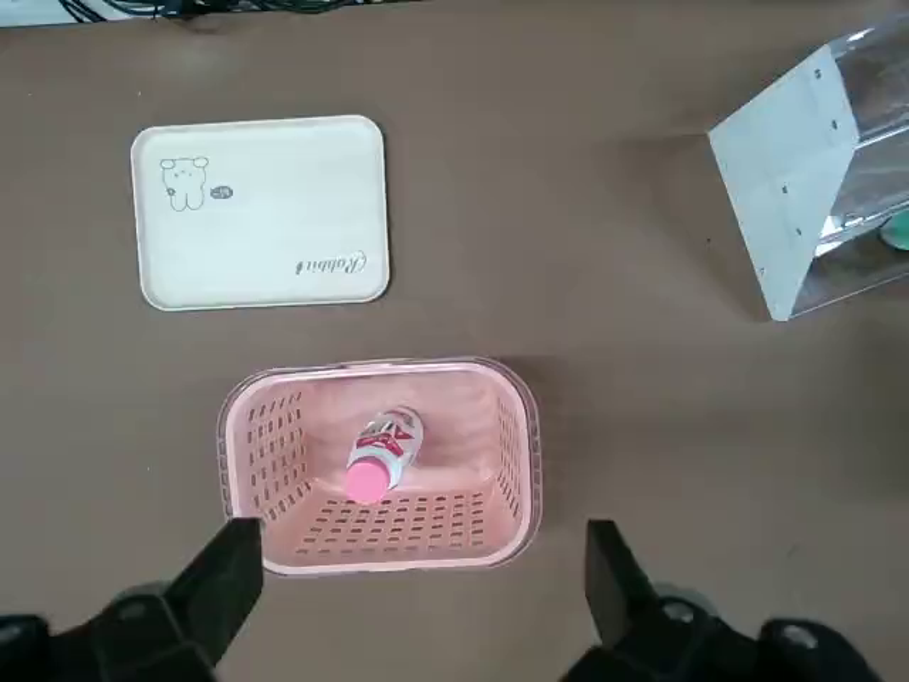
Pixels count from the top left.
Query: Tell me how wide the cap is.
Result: 3.8 cm
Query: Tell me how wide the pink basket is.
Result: 19.9 cm
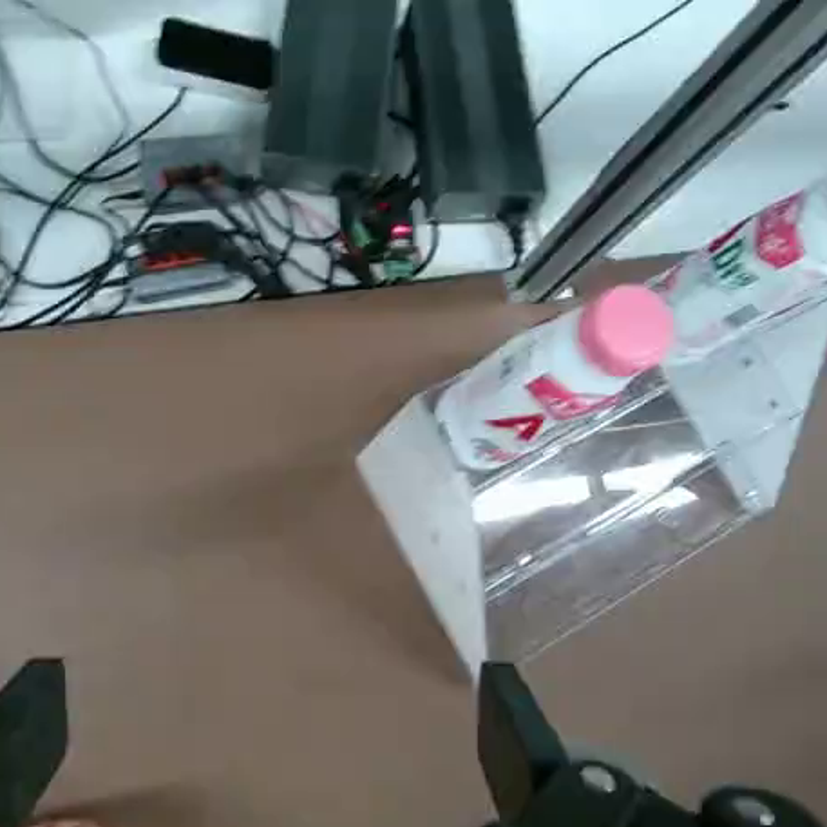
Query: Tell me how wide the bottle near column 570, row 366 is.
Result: 5.1 cm
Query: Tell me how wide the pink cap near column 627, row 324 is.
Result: 4.1 cm
